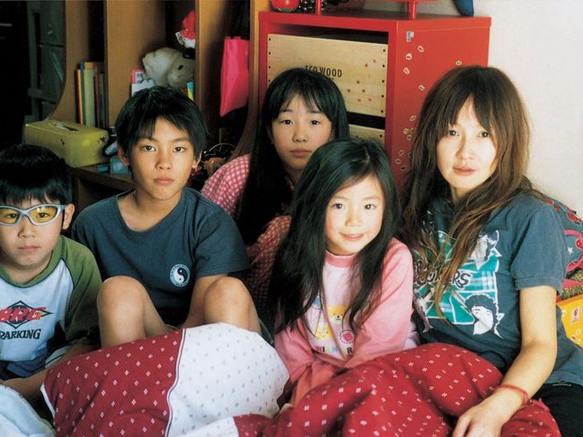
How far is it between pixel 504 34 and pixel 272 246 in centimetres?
87

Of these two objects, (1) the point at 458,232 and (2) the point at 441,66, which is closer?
(1) the point at 458,232

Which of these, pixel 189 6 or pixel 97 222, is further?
pixel 189 6

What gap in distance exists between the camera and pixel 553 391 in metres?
1.45

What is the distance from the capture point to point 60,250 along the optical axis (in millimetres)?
1722

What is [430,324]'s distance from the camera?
161 centimetres

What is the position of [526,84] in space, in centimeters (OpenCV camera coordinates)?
(61, -35, 215)

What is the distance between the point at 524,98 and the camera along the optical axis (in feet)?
7.10

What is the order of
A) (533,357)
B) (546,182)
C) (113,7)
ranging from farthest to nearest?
(113,7)
(546,182)
(533,357)

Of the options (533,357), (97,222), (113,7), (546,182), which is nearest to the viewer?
(533,357)

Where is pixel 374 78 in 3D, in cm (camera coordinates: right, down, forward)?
(21, -35, 205)

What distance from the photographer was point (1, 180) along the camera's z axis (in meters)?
1.65

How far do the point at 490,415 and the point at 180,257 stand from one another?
0.76 m

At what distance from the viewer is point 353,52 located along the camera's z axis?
6.83ft

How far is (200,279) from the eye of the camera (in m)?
1.71

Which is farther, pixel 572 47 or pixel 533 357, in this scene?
pixel 572 47

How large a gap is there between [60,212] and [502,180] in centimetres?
88

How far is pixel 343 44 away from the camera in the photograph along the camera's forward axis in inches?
82.7

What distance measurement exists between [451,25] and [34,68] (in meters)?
2.79

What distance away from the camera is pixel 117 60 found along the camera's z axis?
2859 millimetres

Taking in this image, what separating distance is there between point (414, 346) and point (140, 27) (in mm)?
1779

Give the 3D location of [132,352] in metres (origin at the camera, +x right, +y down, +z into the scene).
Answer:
(-0.28, 0.23, 1.42)

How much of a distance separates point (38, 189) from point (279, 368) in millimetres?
605
